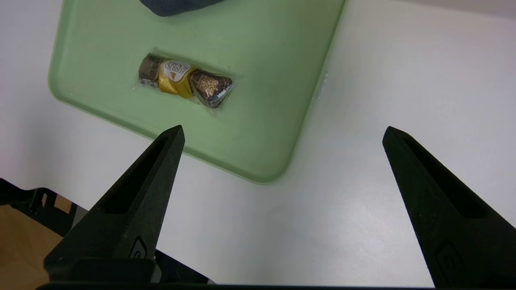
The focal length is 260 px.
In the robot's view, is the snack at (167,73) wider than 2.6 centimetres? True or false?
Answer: true
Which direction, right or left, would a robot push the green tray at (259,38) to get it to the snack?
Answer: left
